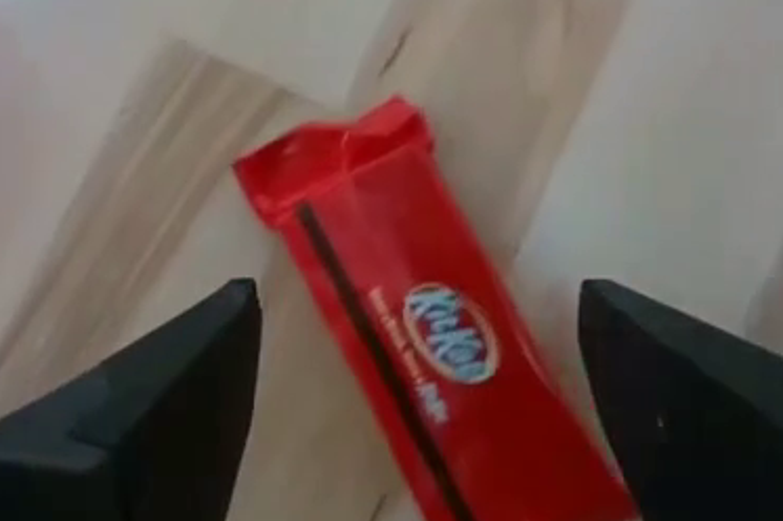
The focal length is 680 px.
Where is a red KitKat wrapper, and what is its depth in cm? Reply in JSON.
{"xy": [515, 488], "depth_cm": 11.5}
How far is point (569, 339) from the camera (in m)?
0.127
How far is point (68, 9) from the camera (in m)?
0.149
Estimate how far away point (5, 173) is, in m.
0.145
